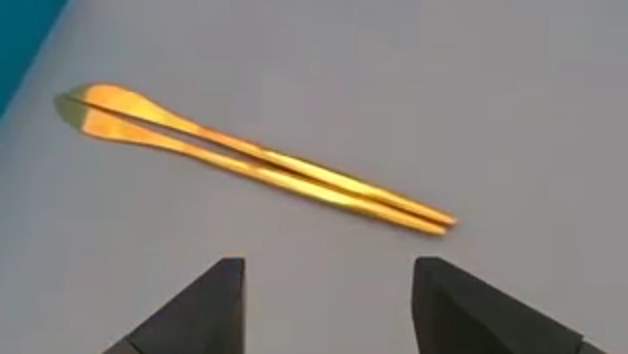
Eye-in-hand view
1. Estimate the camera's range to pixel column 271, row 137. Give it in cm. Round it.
Roughly 34 centimeters.
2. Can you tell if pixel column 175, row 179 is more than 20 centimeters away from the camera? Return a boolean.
True
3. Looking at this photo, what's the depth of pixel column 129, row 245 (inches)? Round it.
Roughly 12 inches.
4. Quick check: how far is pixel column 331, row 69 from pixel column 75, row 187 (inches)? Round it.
Roughly 6 inches.
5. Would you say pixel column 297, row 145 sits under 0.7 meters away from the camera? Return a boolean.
True
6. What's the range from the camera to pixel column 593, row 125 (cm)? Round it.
Roughly 35 centimeters.
